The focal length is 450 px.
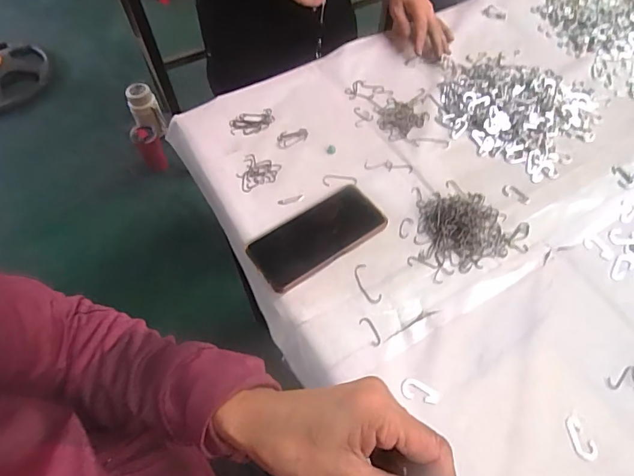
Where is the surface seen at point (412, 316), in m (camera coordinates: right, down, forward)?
(0.107, 0.088, 0.502)

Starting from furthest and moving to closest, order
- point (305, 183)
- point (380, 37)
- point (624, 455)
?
point (380, 37) → point (305, 183) → point (624, 455)

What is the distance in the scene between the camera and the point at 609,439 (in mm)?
435

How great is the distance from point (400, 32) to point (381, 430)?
682 millimetres

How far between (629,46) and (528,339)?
0.577 meters

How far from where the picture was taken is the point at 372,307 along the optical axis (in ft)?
1.664

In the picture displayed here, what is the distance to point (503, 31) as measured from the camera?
777 mm

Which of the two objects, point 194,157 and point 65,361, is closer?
point 65,361

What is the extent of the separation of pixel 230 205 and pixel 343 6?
47.2cm

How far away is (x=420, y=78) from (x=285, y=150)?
10.07 inches

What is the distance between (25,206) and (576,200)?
1.780m

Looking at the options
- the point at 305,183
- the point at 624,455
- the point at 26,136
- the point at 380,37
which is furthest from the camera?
the point at 26,136

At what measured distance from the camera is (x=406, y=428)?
0.232 metres

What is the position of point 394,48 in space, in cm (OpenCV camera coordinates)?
(12.8, -31.3, 74.2)

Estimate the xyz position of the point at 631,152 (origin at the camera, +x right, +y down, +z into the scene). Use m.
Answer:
(0.438, -0.118, 0.621)

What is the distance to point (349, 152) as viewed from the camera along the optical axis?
0.632m

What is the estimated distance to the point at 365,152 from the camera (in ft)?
2.067

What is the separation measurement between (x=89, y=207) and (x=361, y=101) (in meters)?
1.317

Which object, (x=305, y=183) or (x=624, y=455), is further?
(x=305, y=183)

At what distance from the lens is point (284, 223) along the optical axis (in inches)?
22.31

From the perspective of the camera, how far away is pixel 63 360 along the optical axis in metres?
0.326

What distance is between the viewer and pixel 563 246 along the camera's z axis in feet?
1.785

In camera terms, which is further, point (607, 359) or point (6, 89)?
point (6, 89)
